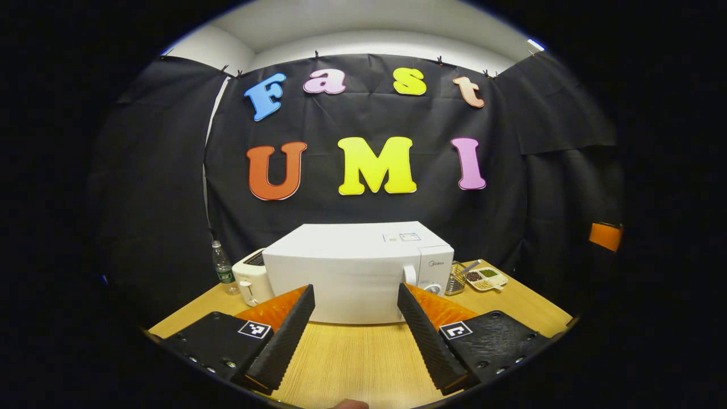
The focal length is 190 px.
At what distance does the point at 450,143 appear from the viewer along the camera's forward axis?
2.345 ft

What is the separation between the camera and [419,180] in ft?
2.439

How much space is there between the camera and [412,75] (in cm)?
70.6

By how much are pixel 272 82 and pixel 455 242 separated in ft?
4.427

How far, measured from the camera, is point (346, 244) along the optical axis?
1.247 ft

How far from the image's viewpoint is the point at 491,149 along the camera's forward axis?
0.703 meters

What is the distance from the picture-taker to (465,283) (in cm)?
45.9

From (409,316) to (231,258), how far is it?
962 millimetres

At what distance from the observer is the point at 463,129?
27.64 inches

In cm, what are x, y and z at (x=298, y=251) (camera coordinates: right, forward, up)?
(-12.1, 32.9, -9.9)

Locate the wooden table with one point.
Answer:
(363, 358)

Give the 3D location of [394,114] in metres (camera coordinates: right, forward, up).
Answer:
(0.157, 0.732, 0.484)

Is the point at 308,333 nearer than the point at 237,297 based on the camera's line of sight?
Yes

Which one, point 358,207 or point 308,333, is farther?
point 358,207

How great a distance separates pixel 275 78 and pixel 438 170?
104.2cm

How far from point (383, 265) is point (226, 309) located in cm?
49.7

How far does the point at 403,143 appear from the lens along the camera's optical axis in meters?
0.735

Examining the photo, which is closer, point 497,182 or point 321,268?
point 321,268
